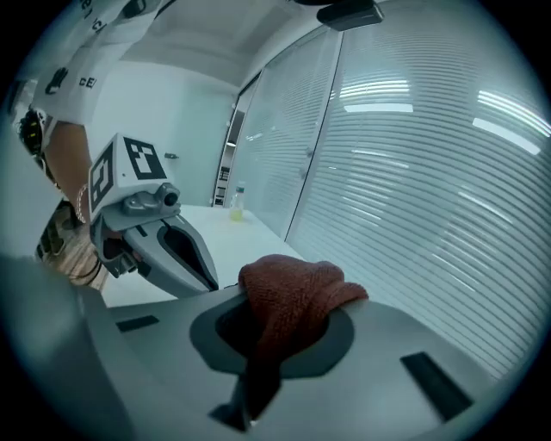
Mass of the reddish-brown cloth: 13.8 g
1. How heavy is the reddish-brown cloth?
The reddish-brown cloth has a mass of 13.8 g.
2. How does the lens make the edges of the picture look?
Dark, rounded and distorted, like a fisheye
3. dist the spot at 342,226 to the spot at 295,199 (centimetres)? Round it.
22
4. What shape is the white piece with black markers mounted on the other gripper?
Boxy, like a cube
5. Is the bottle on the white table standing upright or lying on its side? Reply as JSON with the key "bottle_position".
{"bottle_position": "upright"}
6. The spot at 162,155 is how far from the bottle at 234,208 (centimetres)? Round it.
166
